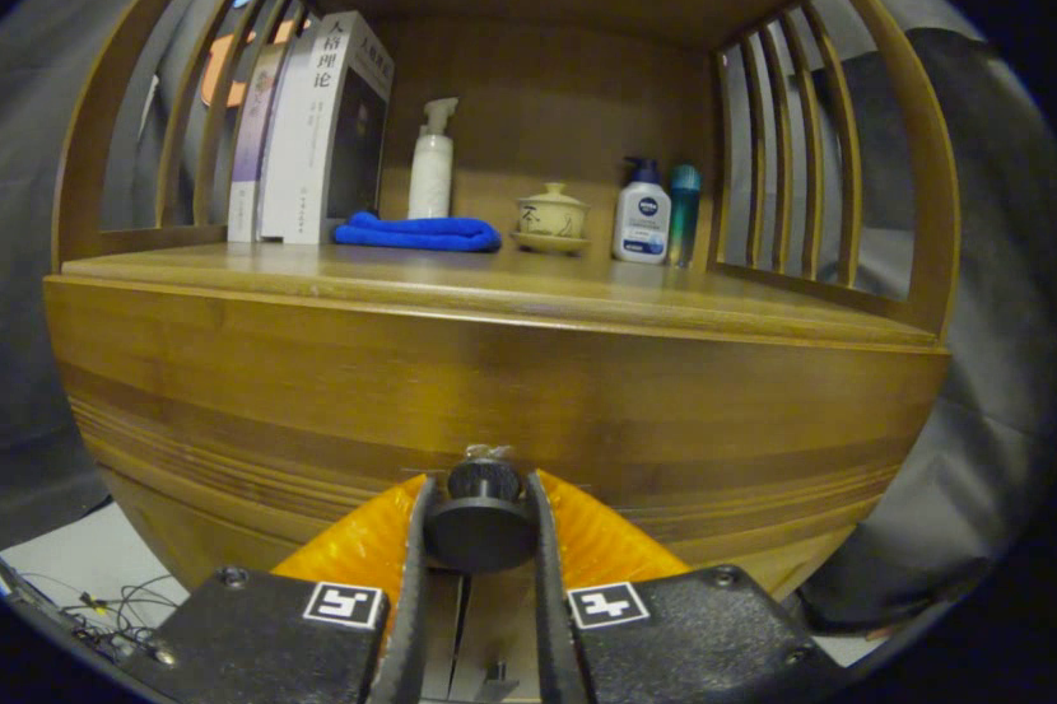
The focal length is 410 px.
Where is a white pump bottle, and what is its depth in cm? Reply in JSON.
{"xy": [436, 150], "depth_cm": 40.7}
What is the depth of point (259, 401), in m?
0.138
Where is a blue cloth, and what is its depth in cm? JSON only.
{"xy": [454, 233], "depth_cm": 33.4}
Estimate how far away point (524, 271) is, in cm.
21.3
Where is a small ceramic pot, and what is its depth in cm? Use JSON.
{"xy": [549, 211], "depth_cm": 38.6}
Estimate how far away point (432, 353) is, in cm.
13.1
